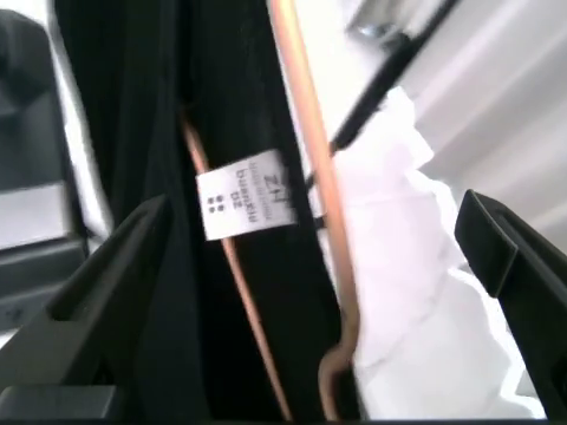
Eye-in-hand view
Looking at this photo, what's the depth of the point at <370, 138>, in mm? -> 1500 mm.
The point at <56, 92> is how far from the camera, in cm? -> 37.6 cm.
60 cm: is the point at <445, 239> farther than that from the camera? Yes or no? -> Yes.
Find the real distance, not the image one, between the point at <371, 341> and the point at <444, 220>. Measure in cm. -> 57.1 cm.
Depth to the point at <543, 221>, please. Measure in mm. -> 1123 mm.
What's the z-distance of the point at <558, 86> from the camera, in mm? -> 1041 mm.
